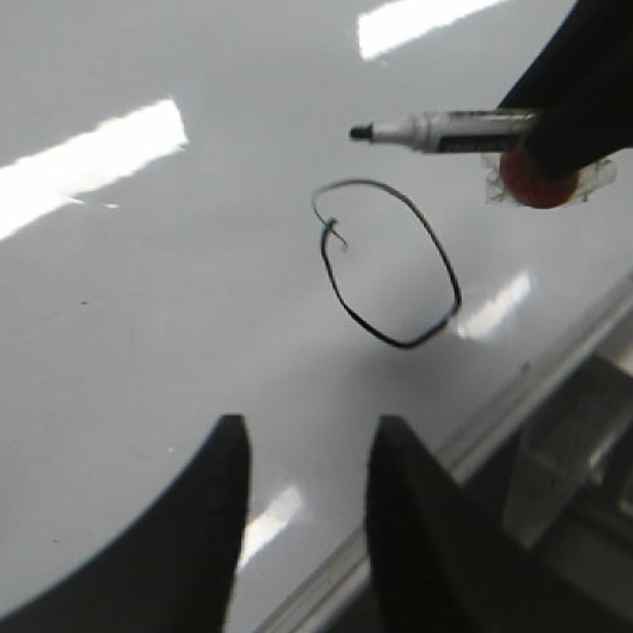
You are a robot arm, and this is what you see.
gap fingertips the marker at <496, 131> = 6 inches
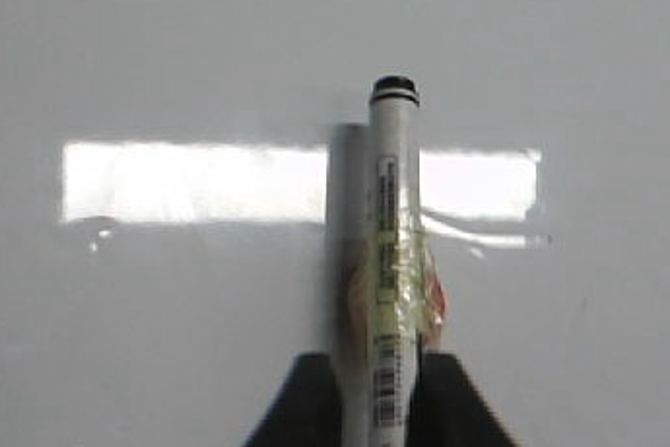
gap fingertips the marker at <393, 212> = 5 inches
